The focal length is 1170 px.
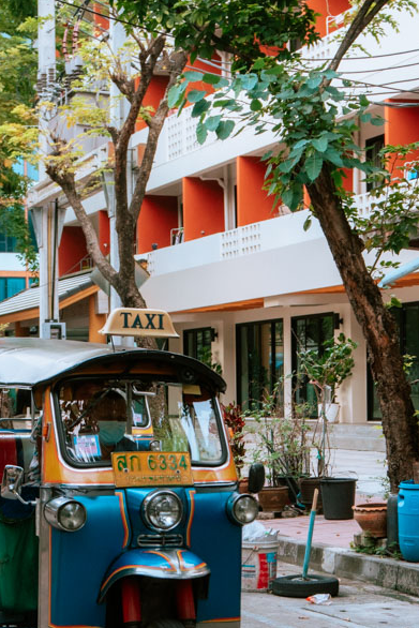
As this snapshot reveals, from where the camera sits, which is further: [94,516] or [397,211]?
[397,211]

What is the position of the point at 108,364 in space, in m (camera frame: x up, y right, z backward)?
(-0.28, -0.56, -6.47)

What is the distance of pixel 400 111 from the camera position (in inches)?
879

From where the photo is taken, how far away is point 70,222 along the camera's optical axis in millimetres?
37336

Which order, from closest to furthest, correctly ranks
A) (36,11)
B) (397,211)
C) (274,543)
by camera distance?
1. (274,543)
2. (397,211)
3. (36,11)

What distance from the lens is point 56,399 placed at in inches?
250

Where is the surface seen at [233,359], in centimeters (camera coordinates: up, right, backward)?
(-129, 66, -3314)

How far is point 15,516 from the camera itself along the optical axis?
6.81 meters

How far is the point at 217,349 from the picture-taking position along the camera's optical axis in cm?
3317

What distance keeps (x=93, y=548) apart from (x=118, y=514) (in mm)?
212

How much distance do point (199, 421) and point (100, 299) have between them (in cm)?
2713

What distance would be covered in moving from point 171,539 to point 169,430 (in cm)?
79

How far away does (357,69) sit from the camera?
76.3 feet

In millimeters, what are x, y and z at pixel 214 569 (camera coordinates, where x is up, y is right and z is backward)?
(-1360, 29, -6188)

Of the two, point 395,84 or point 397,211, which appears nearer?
point 397,211

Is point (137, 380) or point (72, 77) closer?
point (137, 380)

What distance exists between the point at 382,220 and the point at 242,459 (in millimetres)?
3452

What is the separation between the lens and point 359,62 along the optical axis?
23.3m

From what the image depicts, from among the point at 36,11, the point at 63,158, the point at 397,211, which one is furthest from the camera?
the point at 36,11

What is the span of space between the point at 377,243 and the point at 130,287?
7.70m

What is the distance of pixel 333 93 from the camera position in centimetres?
1078

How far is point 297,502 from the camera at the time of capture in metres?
15.0

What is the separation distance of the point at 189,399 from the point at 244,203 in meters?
21.4
